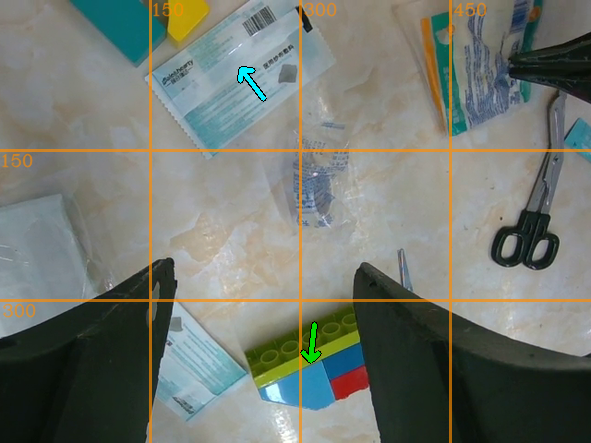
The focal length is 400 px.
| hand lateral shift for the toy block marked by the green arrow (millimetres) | right 34 |
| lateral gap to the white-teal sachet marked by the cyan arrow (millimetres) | left 12 |
